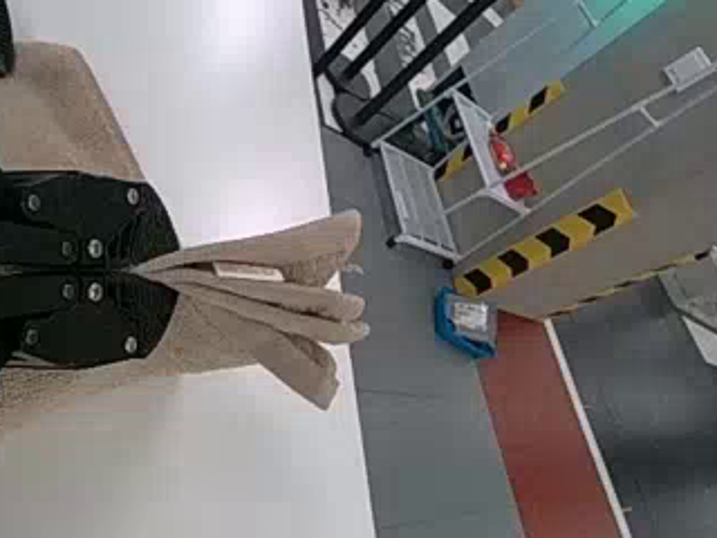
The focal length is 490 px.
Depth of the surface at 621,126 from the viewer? 1.86m
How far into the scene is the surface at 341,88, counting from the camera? 2.36m
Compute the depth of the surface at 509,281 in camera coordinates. 2.20m
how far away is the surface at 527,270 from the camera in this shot 2.11m
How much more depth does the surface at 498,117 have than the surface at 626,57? 0.41m
